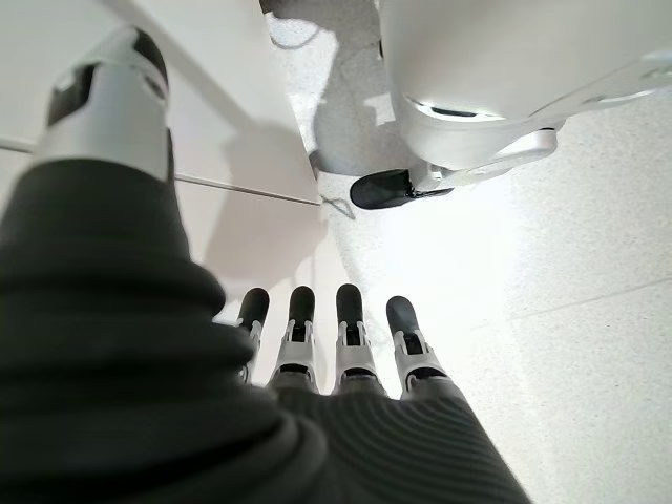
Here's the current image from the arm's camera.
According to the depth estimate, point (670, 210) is 578 mm from the camera.
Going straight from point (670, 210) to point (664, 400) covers 335 mm.
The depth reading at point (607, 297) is 595 mm.
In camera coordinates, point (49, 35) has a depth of 116 mm.
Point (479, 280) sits 614 mm from the camera.
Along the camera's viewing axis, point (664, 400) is 592 mm out.
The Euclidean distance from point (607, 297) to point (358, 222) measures 452 mm.
